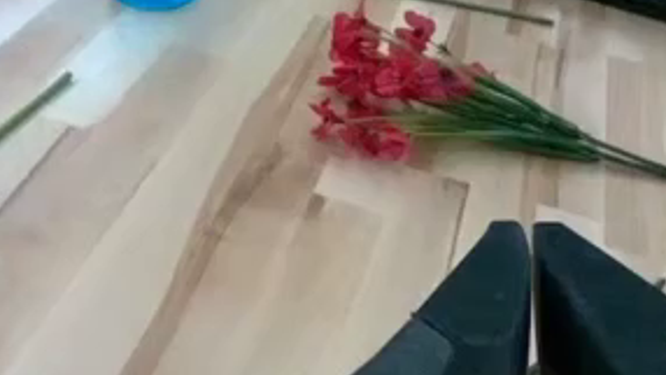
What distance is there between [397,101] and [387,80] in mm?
15

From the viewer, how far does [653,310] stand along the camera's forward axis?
0.07m

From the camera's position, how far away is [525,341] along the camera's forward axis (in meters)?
0.07

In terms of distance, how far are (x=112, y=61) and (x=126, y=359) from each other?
8.57 inches

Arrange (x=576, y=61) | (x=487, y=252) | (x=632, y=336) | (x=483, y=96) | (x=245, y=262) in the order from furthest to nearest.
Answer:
1. (x=576, y=61)
2. (x=483, y=96)
3. (x=245, y=262)
4. (x=487, y=252)
5. (x=632, y=336)

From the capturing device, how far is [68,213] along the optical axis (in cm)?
41.6

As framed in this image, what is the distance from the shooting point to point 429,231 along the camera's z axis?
43.4 cm

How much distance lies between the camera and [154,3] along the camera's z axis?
546 millimetres

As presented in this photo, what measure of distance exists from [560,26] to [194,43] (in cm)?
29.5

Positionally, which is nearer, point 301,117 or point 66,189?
point 66,189

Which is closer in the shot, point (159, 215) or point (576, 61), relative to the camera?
point (159, 215)

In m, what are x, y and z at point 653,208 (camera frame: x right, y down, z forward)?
(0.208, 0.015, 0.467)

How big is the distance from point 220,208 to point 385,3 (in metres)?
0.25

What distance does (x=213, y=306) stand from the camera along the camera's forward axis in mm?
386

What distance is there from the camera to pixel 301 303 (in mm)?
391

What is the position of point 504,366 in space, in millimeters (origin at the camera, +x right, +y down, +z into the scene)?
(15, 15, 65)

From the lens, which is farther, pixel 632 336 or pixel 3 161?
pixel 3 161

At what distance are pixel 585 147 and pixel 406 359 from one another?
0.46 meters

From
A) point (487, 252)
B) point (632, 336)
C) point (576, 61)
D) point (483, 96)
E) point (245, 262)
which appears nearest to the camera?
point (632, 336)

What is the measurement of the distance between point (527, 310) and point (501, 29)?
21.50 inches

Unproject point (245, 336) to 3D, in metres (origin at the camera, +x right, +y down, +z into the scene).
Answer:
(-0.039, 0.070, 0.376)

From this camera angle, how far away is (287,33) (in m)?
0.55

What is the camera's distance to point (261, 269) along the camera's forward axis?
404mm
